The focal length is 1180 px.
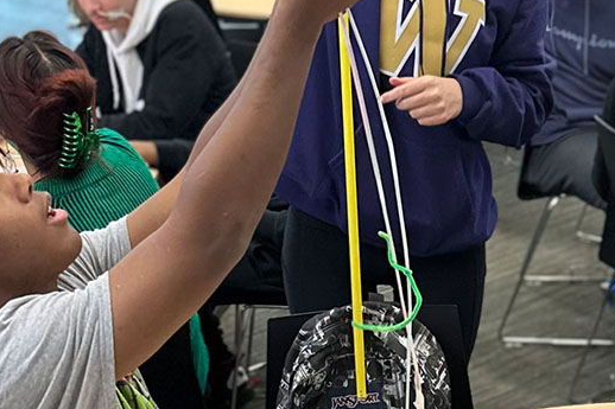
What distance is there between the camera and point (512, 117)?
6.38 ft

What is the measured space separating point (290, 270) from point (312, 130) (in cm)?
31

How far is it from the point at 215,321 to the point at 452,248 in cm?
142

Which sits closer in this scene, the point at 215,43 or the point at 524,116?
the point at 524,116

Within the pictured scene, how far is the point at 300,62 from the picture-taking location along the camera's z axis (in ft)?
3.56

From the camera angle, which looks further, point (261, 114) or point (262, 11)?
point (262, 11)

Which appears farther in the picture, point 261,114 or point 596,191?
point 596,191

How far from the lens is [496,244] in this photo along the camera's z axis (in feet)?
14.3

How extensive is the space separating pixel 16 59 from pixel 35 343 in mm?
1154

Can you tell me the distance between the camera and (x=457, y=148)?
6.46 ft

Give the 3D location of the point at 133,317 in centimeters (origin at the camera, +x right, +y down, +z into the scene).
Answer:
(-17, 11, 119)

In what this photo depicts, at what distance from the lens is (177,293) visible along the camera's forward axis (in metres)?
1.17

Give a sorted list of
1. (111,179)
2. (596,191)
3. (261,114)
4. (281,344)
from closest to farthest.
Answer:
(261,114) < (281,344) < (111,179) < (596,191)

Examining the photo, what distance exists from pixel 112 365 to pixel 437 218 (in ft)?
2.78

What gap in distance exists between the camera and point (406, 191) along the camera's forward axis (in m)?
1.95

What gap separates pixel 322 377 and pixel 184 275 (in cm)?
67

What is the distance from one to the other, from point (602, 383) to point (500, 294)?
2.19 ft

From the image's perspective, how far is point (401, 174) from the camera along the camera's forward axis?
195 cm

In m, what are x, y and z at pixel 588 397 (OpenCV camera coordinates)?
(0.78, 0.54, 3.27)

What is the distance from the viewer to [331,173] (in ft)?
6.28

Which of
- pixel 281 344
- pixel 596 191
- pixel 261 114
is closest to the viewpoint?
pixel 261 114

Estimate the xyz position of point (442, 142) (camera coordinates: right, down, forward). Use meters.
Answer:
(0.22, -0.10, 1.95)

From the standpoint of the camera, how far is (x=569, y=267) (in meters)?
4.14
